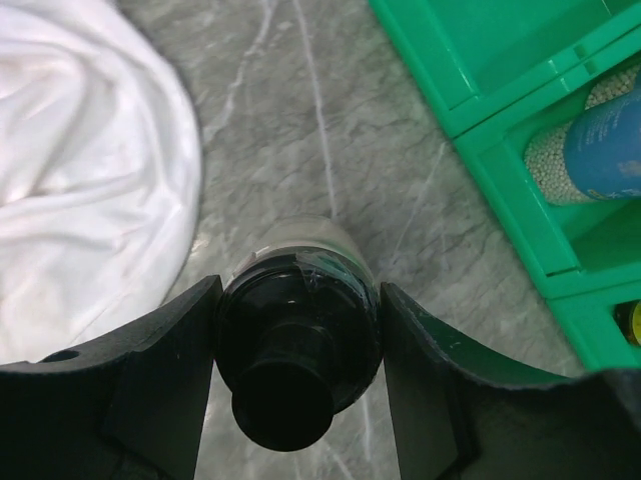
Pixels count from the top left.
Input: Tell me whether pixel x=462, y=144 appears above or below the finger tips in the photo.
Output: above
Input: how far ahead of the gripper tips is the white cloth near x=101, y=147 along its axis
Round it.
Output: ~11 cm
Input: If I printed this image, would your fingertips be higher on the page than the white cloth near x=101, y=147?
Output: no
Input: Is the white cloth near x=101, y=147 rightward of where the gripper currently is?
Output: no
